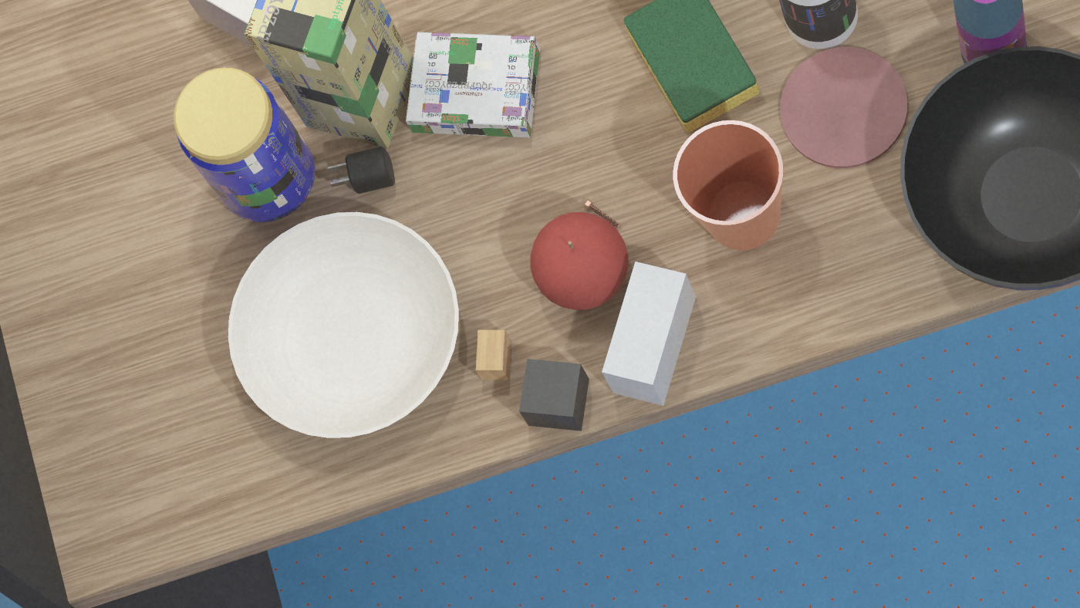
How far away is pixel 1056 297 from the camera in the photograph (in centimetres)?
344.8

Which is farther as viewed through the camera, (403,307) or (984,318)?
(984,318)

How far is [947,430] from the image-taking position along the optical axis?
342.7cm

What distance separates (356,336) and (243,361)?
87 mm

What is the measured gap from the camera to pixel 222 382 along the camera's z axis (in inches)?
103.56

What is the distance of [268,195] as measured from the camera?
2607 millimetres

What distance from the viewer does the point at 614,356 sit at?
2.525 metres

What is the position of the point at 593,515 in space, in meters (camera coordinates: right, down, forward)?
(0.053, 0.208, 3.462)

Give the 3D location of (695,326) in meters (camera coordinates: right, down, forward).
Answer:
(0.114, 0.017, 2.581)

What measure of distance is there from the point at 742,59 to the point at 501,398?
1.011ft

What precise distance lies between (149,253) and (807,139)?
0.506 meters

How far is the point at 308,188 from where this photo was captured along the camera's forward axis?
265.1 centimetres

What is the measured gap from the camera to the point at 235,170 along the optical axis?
2547 millimetres

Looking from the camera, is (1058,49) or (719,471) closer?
(1058,49)

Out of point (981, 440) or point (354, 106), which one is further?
point (981, 440)

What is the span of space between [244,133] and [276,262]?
0.432 ft

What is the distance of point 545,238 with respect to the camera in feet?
8.390

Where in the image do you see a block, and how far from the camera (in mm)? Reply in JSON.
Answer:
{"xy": [554, 394], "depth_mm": 2542}
